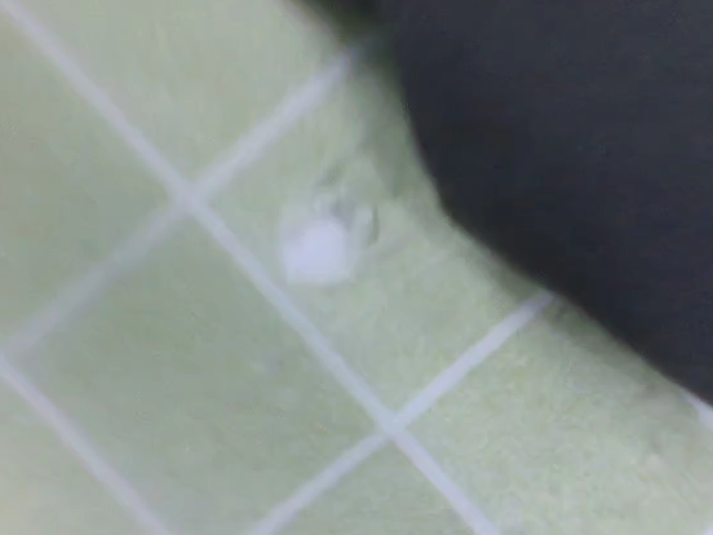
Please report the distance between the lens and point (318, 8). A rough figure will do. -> 0.20m
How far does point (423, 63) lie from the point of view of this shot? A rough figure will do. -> 0.20m
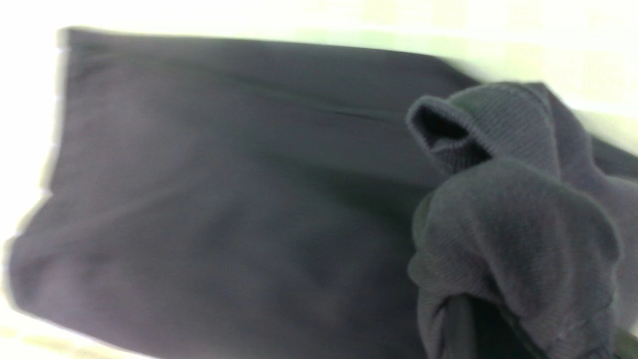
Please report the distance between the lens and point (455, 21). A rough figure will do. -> 0.31m
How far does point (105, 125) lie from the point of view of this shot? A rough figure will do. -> 0.36m
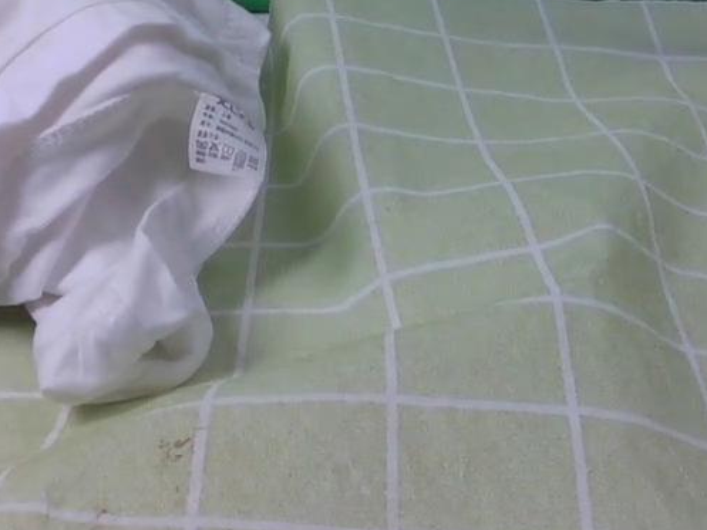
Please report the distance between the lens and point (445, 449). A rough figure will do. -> 0.32m
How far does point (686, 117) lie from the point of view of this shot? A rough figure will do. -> 0.50m
